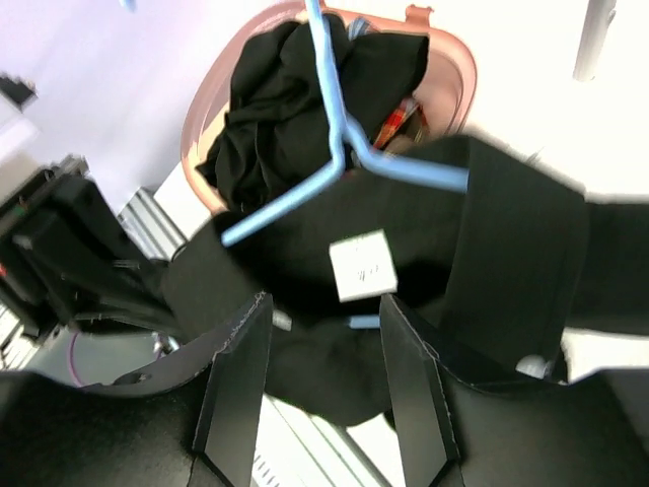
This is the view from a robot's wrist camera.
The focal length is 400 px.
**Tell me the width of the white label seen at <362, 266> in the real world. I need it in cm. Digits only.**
3.2

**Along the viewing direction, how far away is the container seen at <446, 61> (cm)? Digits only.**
48.8

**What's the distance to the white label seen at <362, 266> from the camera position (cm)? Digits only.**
20.0

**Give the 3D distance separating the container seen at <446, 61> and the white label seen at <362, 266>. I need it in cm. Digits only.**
39.7

